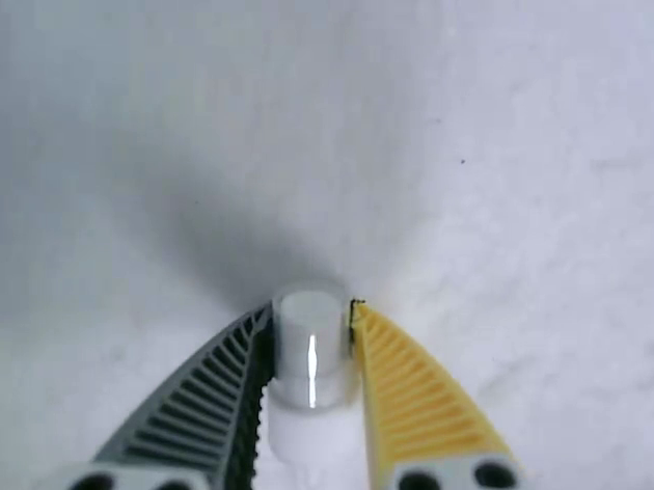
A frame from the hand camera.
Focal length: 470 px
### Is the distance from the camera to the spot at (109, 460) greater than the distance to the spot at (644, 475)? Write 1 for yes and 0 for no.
0

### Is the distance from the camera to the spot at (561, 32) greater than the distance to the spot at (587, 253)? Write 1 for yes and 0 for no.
0

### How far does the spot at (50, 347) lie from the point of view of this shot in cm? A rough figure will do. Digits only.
13

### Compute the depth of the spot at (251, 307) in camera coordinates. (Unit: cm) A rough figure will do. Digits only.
13

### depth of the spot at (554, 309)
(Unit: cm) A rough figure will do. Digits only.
14

